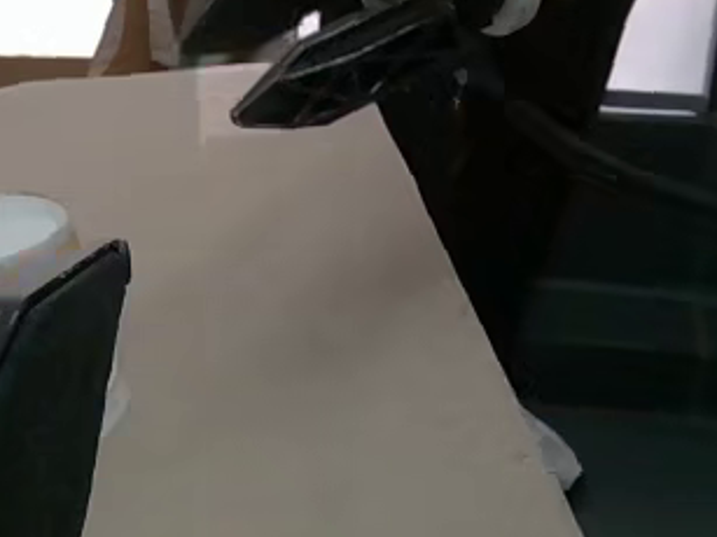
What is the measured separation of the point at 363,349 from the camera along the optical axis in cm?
39.8

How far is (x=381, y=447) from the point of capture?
1.145 ft

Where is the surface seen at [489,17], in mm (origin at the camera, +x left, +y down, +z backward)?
(-50, -96, -349)

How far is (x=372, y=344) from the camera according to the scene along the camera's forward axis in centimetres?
39.9

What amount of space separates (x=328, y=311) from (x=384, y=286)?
32mm

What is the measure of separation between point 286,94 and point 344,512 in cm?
14.9

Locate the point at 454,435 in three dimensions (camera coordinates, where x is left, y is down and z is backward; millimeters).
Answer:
(-36, 63, -353)

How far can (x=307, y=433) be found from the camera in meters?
0.356

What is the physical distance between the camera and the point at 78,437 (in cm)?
8.8

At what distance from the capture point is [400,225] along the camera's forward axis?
0.483m

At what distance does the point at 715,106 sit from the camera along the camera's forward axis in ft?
4.330

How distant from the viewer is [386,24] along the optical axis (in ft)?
1.091

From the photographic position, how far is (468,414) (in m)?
0.362

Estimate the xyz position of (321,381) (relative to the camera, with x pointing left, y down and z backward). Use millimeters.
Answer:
(15, 46, -381)

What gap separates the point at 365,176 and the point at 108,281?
44.4 centimetres
